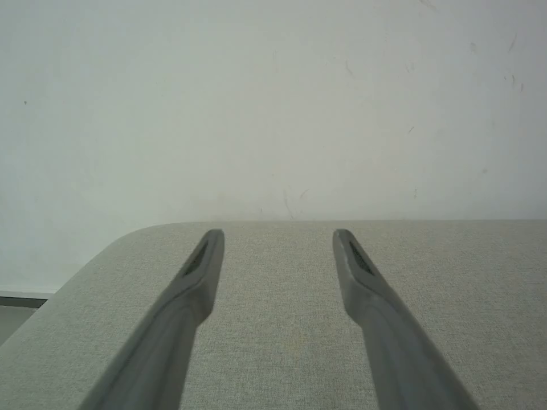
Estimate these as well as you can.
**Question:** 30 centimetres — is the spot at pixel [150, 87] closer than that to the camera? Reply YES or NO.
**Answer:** NO.

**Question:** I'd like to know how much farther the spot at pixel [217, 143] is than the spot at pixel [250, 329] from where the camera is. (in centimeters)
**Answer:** 29.2 centimetres.

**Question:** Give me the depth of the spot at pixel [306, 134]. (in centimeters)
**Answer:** 52.7 centimetres.

